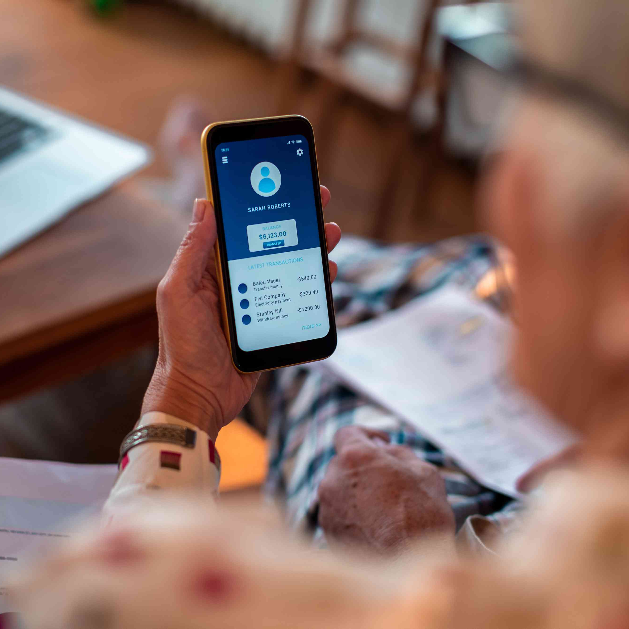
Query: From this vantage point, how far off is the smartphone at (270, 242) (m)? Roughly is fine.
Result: 0.72 m
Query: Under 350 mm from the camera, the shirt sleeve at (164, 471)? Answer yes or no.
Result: no
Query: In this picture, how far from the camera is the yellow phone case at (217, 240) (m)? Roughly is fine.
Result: 0.71 m
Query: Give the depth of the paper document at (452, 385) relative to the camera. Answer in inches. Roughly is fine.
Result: 37 in
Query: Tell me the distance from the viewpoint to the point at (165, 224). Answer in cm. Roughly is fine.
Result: 100 cm
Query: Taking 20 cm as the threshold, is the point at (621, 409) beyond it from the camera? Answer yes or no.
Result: yes
